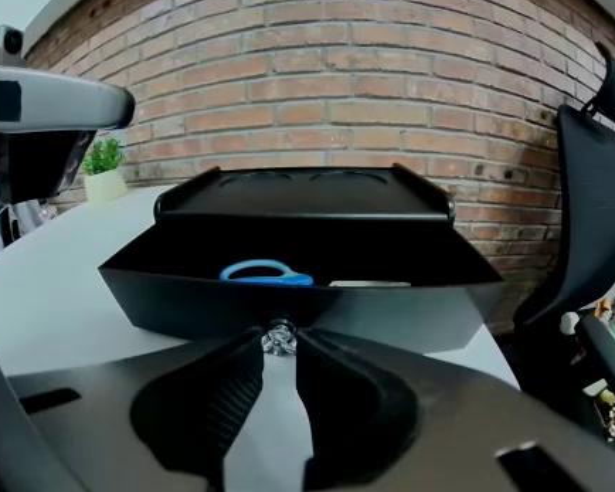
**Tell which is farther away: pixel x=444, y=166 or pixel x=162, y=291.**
pixel x=444, y=166

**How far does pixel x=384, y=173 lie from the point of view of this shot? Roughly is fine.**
10 inches

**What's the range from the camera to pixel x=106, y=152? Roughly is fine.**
16 inches

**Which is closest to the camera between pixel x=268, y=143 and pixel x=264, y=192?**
pixel x=264, y=192

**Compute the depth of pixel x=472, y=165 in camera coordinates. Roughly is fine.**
19 inches

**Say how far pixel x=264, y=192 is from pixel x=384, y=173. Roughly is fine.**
6 inches

